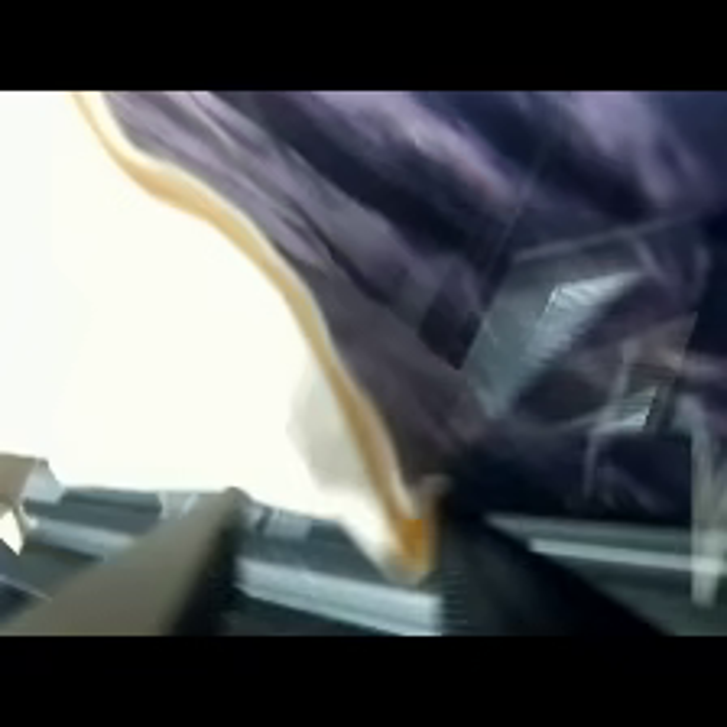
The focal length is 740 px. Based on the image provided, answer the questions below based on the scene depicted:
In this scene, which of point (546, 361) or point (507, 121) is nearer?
point (507, 121)

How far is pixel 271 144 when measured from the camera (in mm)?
115

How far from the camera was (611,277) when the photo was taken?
0.350ft

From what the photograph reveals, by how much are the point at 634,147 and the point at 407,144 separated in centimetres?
3.0

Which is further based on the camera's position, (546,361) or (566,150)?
(546,361)

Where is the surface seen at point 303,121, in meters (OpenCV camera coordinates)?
(-0.002, -0.041, 0.108)

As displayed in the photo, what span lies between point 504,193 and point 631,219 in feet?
0.055

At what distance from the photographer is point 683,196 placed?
9.2 cm

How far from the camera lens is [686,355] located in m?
0.113

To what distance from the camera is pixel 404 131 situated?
0.102 metres

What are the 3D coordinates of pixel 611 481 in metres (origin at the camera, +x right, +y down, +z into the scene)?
(0.058, 0.015, 0.146)

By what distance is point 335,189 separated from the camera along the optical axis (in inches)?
4.57

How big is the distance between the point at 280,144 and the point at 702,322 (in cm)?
6.7

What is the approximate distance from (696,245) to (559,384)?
38 millimetres

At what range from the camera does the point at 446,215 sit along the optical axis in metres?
0.111

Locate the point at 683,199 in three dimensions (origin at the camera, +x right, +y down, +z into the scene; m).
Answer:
(0.045, -0.025, 0.092)

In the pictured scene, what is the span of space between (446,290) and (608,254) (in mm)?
27

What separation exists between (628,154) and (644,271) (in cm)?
1.9

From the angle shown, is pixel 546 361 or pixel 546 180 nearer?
pixel 546 180

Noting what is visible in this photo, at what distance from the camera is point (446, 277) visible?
0.121 metres

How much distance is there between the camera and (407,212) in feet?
0.372
